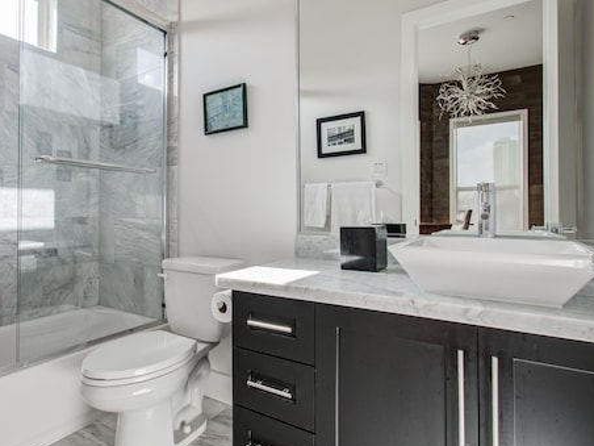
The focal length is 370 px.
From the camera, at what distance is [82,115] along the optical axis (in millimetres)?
2065

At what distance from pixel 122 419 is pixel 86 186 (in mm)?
1338

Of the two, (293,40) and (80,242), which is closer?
(293,40)

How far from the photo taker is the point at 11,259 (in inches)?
80.5

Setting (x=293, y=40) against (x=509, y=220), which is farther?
(x=293, y=40)

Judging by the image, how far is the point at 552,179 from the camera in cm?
135

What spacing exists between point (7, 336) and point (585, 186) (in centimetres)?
275

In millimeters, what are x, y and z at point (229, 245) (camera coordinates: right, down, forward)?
(-370, 117, 1935)

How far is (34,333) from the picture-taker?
5.81ft

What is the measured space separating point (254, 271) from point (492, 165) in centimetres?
94

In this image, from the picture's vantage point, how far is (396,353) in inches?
40.1

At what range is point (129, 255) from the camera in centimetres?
219

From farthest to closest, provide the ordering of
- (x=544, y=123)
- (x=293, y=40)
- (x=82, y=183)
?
(x=82, y=183)
(x=293, y=40)
(x=544, y=123)

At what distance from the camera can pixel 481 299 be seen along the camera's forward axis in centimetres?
99

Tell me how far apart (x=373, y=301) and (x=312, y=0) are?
1419 mm

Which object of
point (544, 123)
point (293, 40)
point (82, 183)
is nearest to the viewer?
point (544, 123)

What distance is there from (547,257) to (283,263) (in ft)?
3.04

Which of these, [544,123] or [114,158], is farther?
[114,158]

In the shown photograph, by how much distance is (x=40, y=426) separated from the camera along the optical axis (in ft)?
4.82

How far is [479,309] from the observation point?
92 centimetres

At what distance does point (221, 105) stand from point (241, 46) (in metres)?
0.32

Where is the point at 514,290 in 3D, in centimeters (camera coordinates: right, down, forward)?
(49, 15, 93)

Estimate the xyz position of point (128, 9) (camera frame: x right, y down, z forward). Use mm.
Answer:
(-993, -1249, 2002)
